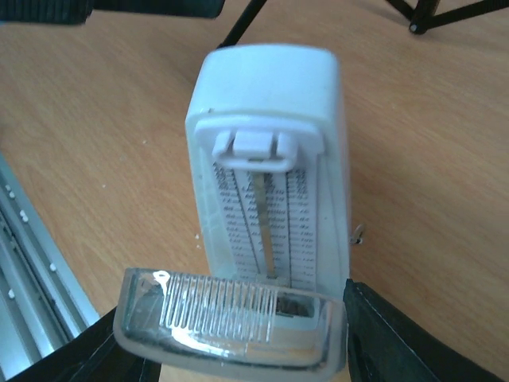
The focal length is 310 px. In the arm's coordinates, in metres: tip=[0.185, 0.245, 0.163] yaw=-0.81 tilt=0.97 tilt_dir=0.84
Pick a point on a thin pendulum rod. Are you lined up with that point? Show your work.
Thin pendulum rod: at (262, 223)
Spot straight below the gripper: (254, 299)
Error right in the image ≈ 0.003 m
Error up in the image ≈ 0.022 m
Image right, in the arm's axes = (cos(yaw), sin(yaw)) = (cos(-0.81), sin(-0.81)) = (0.689, -0.724)
Image up, in the arm's axes = (-sin(yaw), cos(yaw)) = (0.724, 0.689)
Move = error right * image right + error up * image up = 0.003 * (0.689, -0.724) + 0.022 * (0.724, 0.689) = (0.018, 0.013) m
Goal = tip + move = (0.185, 0.245) + (0.018, 0.013) = (0.203, 0.258) m
Length of the move = sqrt(0.018^2 + 0.013^2) = 0.022 m
Lined up (within 0.02 m)? 0.022 >= 0.02, so no
